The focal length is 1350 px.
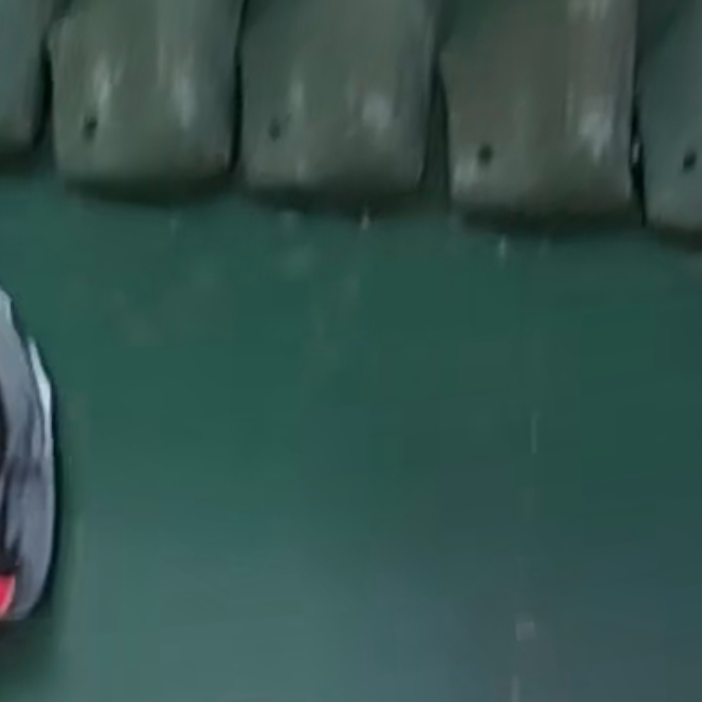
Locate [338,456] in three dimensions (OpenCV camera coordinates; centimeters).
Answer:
(-0.6, 4.8, 61.1)

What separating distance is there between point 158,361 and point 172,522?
0.263ft

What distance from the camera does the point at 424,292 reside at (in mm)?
639

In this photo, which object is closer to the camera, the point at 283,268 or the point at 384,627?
the point at 384,627

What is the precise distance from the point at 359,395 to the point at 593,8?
0.203 metres

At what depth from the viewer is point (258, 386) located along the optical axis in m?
0.629

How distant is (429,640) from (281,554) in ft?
0.257

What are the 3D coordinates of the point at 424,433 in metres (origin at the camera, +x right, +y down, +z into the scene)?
(0.033, 0.037, 0.608)

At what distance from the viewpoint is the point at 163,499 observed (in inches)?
23.60

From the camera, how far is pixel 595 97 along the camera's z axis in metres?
0.621

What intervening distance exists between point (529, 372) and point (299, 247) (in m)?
0.128

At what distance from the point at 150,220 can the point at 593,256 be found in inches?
8.31

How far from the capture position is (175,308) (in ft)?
2.113

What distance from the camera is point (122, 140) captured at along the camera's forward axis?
642 millimetres

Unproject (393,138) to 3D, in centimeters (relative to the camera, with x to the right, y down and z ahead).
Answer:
(2.0, -9.5, 62.9)

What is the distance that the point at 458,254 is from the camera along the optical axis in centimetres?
64.3

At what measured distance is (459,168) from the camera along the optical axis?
2.122 ft

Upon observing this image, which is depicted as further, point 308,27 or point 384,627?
point 308,27

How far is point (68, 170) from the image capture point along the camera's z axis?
652 mm

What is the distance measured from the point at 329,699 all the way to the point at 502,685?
72mm
